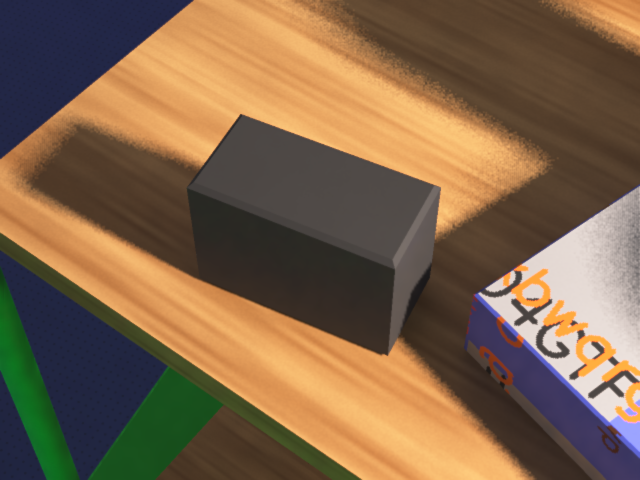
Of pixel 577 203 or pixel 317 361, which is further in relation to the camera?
pixel 577 203

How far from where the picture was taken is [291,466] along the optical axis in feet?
1.951

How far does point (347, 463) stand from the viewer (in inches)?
11.87

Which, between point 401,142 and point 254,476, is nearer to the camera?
point 401,142

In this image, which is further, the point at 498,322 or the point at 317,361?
the point at 317,361

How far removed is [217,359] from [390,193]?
2.65 inches

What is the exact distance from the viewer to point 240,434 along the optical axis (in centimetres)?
60.6

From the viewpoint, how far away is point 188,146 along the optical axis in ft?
1.205

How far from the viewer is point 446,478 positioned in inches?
11.76

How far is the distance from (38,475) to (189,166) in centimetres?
125.5

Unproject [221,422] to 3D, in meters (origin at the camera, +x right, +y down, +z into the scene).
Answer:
(-0.051, 0.095, 0.610)

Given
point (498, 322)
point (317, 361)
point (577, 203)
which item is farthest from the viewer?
point (577, 203)

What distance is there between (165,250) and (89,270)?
0.023 meters

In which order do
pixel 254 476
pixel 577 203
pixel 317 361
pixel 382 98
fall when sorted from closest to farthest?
pixel 317 361
pixel 577 203
pixel 382 98
pixel 254 476

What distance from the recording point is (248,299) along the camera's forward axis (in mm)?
332

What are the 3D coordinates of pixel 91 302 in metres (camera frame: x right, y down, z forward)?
(-0.066, 0.018, 0.338)

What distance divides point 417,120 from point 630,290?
4.00 inches

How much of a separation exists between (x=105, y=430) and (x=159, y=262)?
4.186 ft

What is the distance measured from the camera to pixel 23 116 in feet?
6.283

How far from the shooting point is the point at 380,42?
0.395 metres

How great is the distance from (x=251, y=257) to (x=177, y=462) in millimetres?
307

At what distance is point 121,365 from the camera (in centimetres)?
162.9

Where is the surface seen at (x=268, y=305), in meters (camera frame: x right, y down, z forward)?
(-0.014, 0.018, 0.329)
